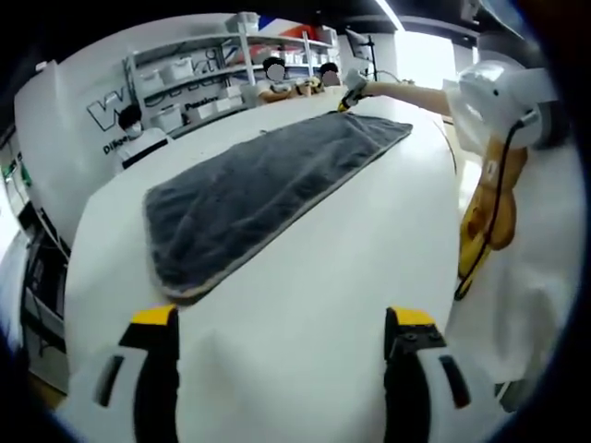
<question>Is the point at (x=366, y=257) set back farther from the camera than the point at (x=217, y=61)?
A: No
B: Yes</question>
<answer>A</answer>
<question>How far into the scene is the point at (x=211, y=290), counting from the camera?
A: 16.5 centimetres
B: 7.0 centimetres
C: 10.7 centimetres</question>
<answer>A</answer>
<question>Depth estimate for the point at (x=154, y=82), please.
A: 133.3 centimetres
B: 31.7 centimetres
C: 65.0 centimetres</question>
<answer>A</answer>
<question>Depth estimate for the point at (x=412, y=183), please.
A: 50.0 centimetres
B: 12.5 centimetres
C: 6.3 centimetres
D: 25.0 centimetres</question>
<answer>D</answer>
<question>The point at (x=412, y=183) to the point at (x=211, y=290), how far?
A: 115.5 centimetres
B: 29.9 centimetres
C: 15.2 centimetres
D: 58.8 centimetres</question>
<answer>B</answer>
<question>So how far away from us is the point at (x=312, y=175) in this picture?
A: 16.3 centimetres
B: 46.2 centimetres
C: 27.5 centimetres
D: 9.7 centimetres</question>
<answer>C</answer>
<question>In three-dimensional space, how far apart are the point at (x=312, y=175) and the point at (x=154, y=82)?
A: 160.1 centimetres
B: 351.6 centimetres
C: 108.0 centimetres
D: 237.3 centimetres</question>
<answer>D</answer>
